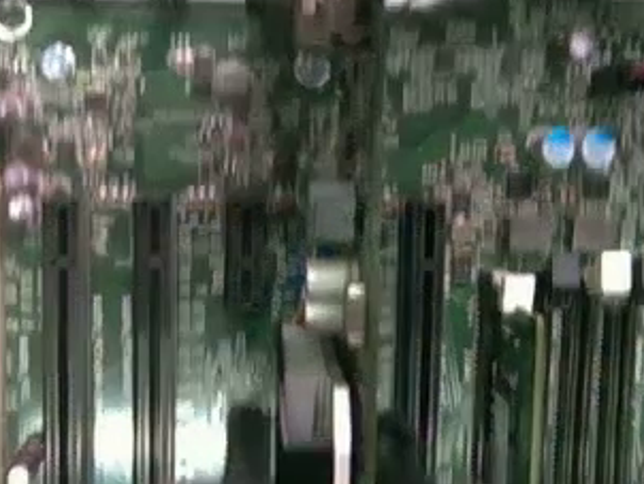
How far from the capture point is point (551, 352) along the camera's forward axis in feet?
0.671

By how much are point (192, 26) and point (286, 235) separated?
2.08 inches

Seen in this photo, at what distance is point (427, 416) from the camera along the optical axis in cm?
20.3

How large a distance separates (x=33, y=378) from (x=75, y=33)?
8.1cm

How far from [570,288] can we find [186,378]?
9.0 centimetres

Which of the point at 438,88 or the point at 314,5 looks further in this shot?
the point at 438,88

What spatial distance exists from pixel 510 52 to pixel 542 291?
0.056 metres

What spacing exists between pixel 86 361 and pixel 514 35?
12.6cm

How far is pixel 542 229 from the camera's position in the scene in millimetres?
200

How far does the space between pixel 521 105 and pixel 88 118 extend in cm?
10.1

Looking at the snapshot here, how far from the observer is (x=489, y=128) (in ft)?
0.651

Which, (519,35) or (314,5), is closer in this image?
(314,5)

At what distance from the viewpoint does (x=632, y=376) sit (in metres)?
0.208

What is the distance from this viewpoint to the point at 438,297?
19.9 cm

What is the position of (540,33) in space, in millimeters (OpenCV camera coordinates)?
(51, -49, 196)

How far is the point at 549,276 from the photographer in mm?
187

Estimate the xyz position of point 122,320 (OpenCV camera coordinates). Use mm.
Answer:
(-47, 18, 196)

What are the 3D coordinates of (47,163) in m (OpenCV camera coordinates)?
(-0.063, -0.018, 0.189)

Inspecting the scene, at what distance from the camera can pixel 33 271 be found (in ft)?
0.629

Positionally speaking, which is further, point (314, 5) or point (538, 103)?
point (538, 103)

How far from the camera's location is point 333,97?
19.4cm
